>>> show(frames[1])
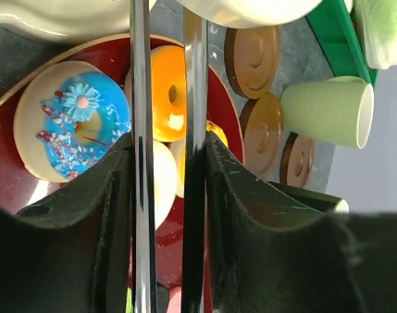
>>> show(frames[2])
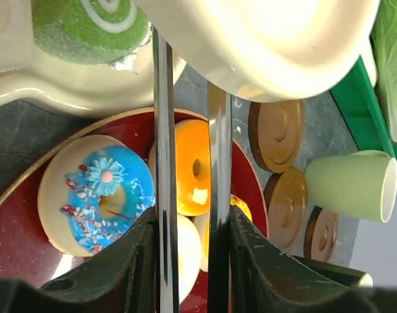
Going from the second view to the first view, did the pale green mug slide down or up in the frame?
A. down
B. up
B. up
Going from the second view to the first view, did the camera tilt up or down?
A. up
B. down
B. down
